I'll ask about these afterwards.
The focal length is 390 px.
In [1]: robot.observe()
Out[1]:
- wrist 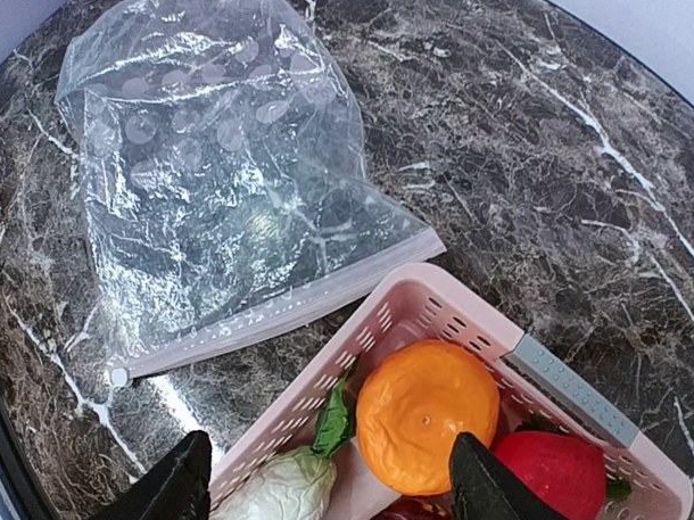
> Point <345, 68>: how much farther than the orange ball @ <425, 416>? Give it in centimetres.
The depth offset of point <345, 68> relative to the orange ball @ <425, 416> is 14.2 cm.
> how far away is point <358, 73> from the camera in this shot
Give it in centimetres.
Relative to the camera, point <358, 73> sits at a depth of 31.6 cm.
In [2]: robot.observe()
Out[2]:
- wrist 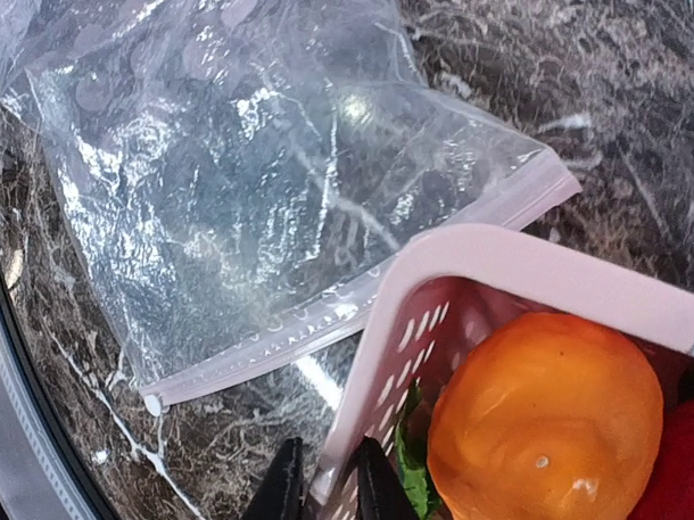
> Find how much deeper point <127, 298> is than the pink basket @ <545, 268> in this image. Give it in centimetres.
From the viewpoint, point <127, 298> is farther than the pink basket @ <545, 268> by approximately 16.6 cm.
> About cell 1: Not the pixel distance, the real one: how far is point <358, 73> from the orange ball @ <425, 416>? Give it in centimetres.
The vector from point <358, 73> to the orange ball @ <425, 416> has a length of 27.9 cm.
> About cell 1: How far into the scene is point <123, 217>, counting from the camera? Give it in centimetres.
Along the camera's viewing axis, point <123, 217> is 29.6 cm out.
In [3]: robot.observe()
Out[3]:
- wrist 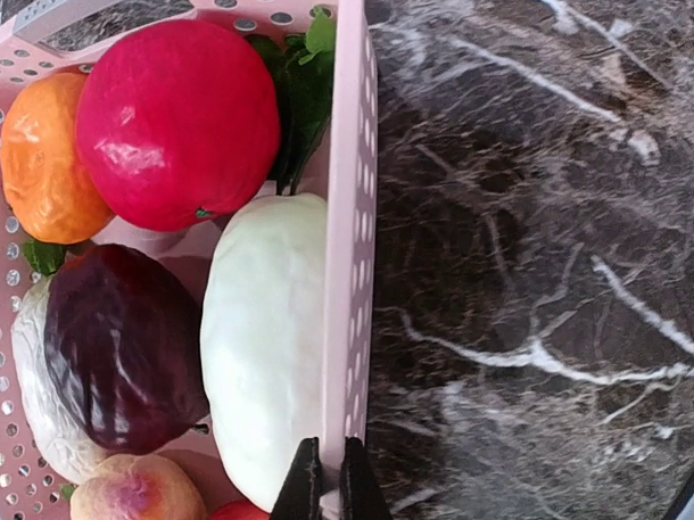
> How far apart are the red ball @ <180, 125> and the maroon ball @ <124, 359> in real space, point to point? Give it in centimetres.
From the red ball @ <180, 125> to the maroon ball @ <124, 359> it is 7.8 cm.
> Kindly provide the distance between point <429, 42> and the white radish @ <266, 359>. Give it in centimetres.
A string stretched from point <429, 42> to the white radish @ <266, 359> would measure 14.1 cm.
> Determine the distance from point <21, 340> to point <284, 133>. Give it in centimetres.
The 3D distance between point <21, 340> and point <284, 133> comes to 14.9 cm.
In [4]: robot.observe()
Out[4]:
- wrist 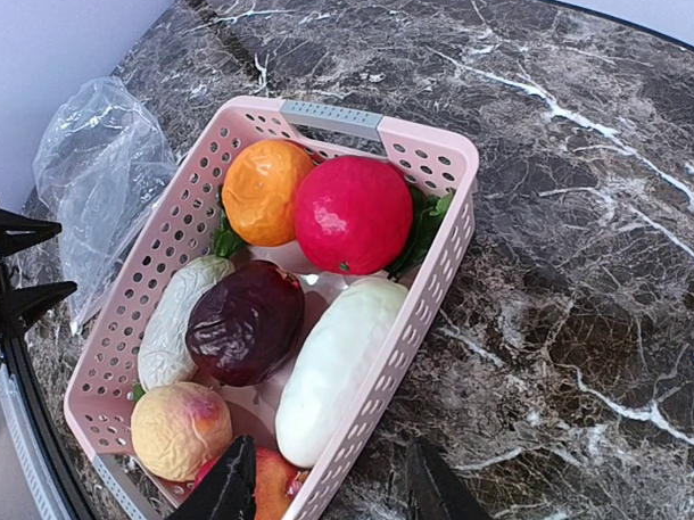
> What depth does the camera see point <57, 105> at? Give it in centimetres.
Point <57, 105> lies at roughly 63.3 cm from the camera.
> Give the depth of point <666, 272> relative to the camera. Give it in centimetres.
Along the camera's viewing axis, point <666, 272> is 19.9 cm out.
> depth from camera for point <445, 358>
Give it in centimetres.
Point <445, 358> is at a depth of 23.9 cm.
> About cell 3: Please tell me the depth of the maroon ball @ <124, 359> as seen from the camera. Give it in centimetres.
The maroon ball @ <124, 359> has a depth from the camera of 11.3 cm.
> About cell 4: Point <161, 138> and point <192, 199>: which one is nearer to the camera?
Of point <192, 199> and point <161, 138>, the one nearer the lens is point <192, 199>.
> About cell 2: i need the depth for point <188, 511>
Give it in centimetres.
Relative to the camera, point <188, 511> sits at a depth of 21.6 cm.
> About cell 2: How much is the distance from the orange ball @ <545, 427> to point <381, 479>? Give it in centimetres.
Straight-line distance, the orange ball @ <545, 427> to point <381, 479>: 4.1 cm.
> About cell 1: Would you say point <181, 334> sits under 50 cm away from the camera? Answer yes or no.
yes
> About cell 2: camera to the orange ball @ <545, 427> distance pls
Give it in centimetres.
The orange ball @ <545, 427> sits 7.9 cm from the camera.
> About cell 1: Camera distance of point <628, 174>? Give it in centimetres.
The estimated depth of point <628, 174> from the camera is 26.2 cm.
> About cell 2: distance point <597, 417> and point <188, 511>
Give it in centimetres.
Measured in 3D, the distance from point <597, 417> to point <188, 511> is 25.9 cm.
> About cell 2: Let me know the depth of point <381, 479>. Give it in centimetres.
Point <381, 479> has a depth from the camera of 7.1 cm.
